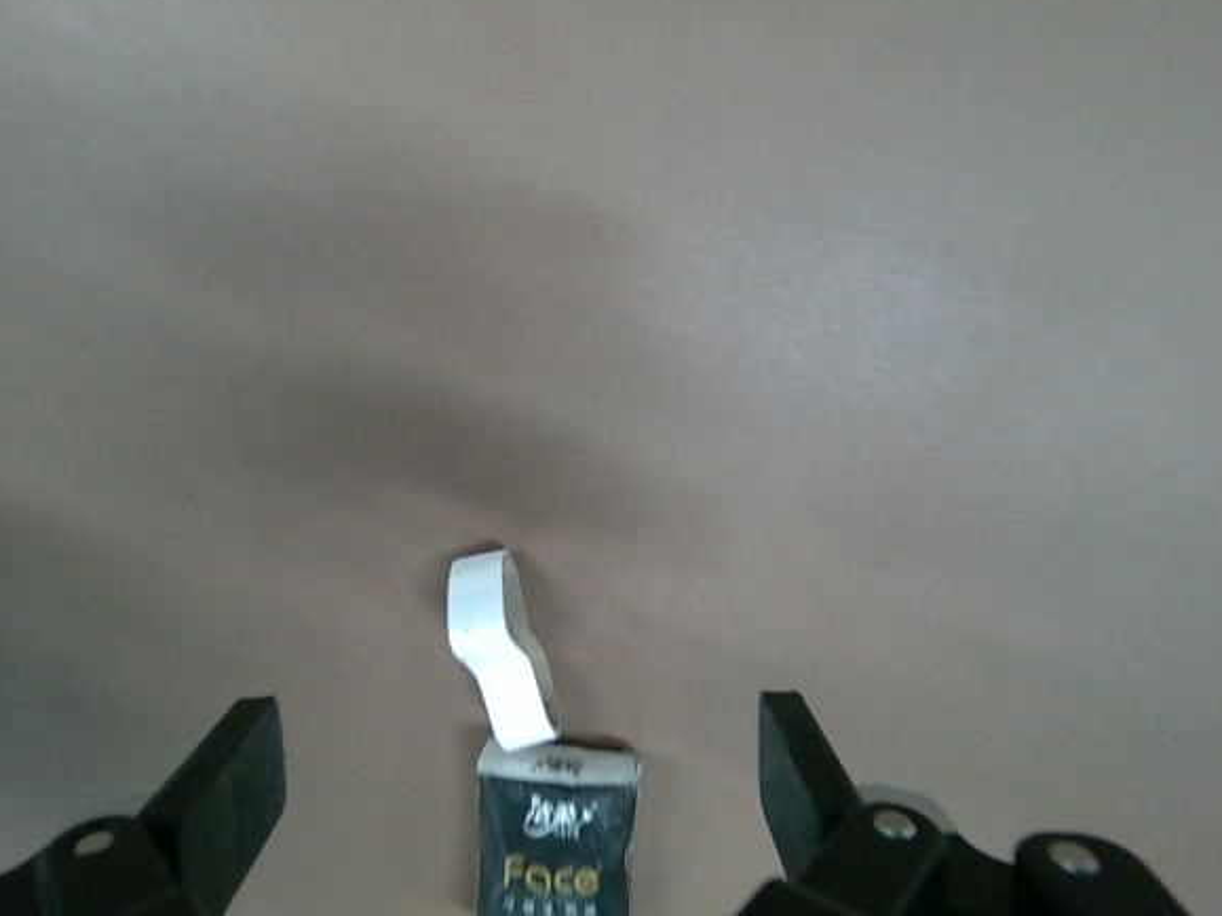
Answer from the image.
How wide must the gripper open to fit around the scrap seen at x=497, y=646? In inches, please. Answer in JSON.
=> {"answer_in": 1.0}
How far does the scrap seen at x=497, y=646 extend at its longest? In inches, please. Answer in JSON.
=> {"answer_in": 2.6}
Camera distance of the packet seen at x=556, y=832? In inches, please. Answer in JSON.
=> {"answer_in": 10.3}
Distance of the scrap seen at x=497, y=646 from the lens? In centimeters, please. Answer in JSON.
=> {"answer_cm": 25.1}
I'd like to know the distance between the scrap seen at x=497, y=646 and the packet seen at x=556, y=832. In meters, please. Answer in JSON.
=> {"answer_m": 0.067}
